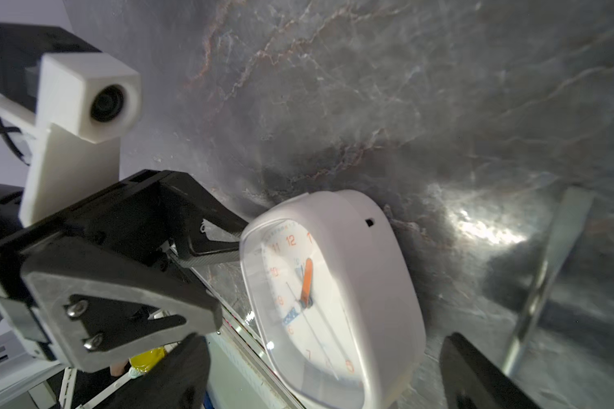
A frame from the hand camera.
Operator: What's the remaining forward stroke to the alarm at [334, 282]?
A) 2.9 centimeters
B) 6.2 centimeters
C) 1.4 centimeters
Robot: C
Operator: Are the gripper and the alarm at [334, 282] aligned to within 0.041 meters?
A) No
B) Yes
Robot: B
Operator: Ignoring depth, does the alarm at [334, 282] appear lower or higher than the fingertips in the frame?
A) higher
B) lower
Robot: A
